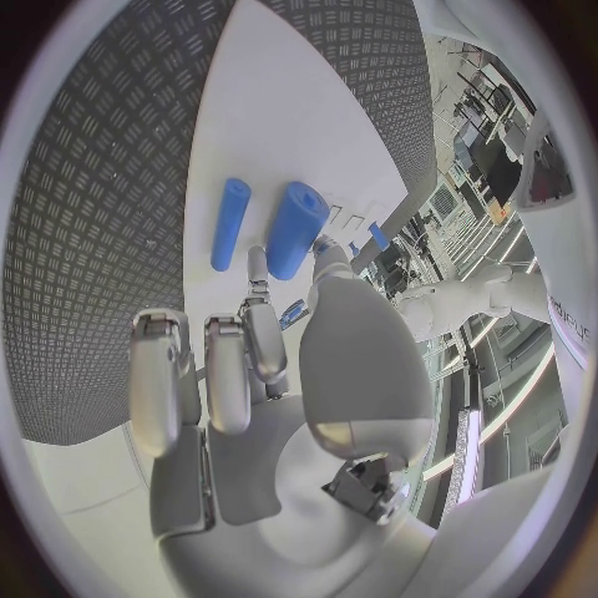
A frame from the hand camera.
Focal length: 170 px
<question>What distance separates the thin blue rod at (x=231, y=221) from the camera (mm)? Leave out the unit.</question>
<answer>85</answer>
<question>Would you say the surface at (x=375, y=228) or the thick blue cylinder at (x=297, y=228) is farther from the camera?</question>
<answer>surface at (x=375, y=228)</answer>
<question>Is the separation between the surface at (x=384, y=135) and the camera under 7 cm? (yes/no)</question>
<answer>no</answer>
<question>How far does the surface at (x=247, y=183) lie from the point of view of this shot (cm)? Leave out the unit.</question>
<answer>9</answer>
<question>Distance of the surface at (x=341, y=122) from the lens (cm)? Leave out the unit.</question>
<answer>9</answer>
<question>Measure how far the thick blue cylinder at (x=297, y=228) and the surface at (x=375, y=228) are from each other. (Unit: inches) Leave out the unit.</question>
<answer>8</answer>
